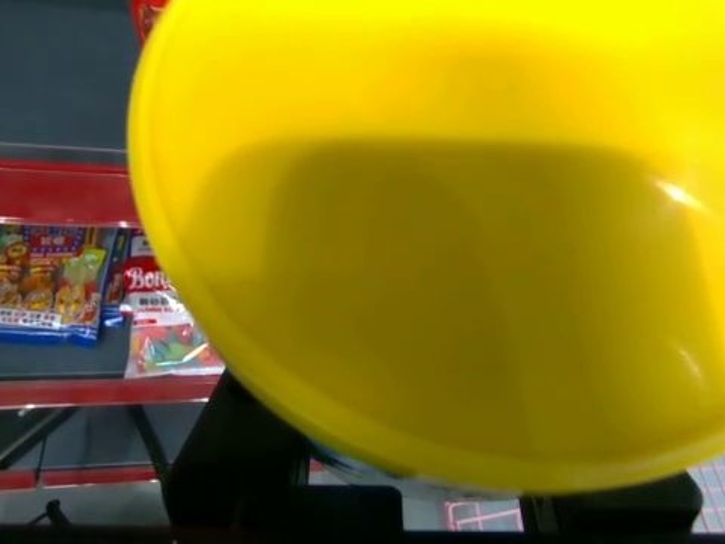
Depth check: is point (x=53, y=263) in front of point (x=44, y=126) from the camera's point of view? No.
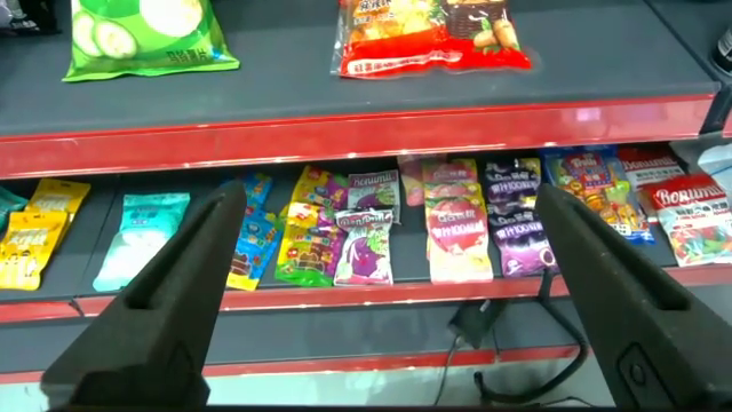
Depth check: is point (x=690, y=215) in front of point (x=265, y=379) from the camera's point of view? Yes.
